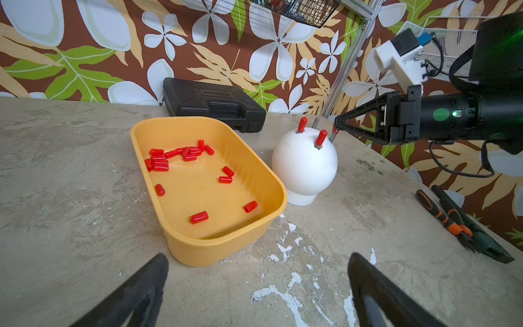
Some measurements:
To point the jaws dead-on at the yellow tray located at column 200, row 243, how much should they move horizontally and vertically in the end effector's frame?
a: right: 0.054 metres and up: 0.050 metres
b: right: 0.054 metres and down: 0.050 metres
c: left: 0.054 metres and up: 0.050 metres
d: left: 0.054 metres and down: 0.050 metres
d
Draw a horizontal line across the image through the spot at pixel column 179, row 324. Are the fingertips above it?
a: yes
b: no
a
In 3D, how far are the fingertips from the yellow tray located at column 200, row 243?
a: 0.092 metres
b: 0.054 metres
a
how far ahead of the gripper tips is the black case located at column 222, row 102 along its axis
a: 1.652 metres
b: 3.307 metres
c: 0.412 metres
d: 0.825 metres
c
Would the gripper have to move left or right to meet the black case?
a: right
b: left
b
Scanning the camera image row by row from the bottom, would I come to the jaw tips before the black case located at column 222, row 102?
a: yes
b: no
a
